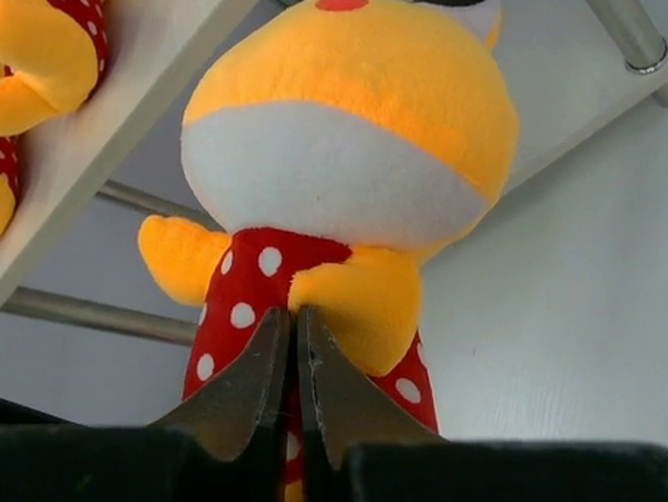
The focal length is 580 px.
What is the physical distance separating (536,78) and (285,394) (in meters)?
0.45

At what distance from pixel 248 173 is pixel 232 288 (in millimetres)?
31

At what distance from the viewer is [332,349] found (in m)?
0.11

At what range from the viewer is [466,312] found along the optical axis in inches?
21.29

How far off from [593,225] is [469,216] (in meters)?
0.38

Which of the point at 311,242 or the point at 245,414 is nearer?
the point at 245,414

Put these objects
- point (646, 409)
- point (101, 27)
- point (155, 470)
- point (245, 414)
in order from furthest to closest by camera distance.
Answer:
point (646, 409), point (101, 27), point (245, 414), point (155, 470)

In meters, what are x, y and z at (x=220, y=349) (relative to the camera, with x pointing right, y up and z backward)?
(-0.029, -0.025, -0.148)

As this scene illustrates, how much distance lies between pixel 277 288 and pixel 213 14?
0.631 ft

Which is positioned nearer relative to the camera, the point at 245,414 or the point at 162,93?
the point at 245,414

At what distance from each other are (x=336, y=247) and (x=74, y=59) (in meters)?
0.26

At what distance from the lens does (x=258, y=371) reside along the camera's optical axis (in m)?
0.10

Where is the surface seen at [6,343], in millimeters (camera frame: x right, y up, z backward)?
(-368, -104, -632)

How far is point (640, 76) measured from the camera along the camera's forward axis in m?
0.42

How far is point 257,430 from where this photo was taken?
7.4cm

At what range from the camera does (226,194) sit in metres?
0.16

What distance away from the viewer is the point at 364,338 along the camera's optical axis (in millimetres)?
143

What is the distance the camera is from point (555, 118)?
0.46 meters

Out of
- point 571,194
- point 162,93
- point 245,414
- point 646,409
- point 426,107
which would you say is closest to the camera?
point 245,414

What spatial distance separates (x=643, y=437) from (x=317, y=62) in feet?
1.29

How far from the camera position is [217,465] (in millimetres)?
42

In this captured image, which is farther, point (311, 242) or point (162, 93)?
point (162, 93)

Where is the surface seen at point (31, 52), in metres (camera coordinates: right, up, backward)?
(-0.170, 0.112, -0.313)
